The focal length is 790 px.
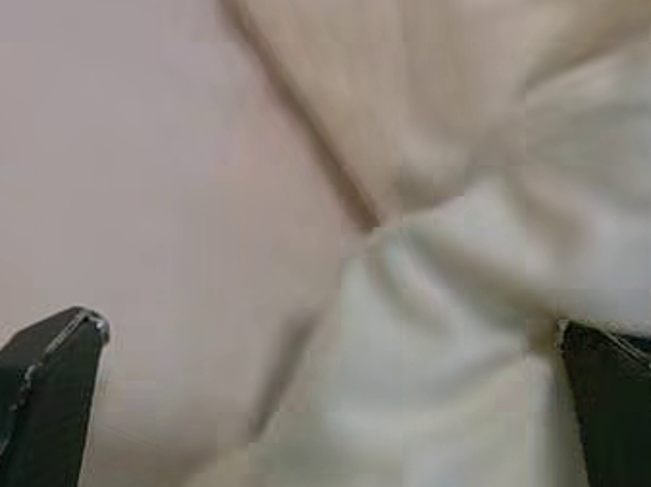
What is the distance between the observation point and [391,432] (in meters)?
0.10

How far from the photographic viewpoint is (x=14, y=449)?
7.6cm

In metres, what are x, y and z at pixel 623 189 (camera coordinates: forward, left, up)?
(0.102, -0.038, 0.007)

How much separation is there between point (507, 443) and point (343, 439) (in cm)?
2.3

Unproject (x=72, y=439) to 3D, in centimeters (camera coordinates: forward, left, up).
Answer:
(9.4, 3.1, -2.4)

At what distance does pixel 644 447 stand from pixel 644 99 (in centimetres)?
4.5

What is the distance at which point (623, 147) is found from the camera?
10.3 centimetres

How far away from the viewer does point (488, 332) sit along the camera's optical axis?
0.11 metres

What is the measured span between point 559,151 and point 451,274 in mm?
22

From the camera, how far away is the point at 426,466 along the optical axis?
0.327ft

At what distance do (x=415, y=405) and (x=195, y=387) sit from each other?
0.298ft

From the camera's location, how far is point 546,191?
107 millimetres

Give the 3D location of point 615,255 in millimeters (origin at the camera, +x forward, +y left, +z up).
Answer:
(102, -37, -1)

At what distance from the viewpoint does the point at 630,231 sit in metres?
0.10

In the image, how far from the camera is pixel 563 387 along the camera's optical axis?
110 mm

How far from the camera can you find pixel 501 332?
0.360ft
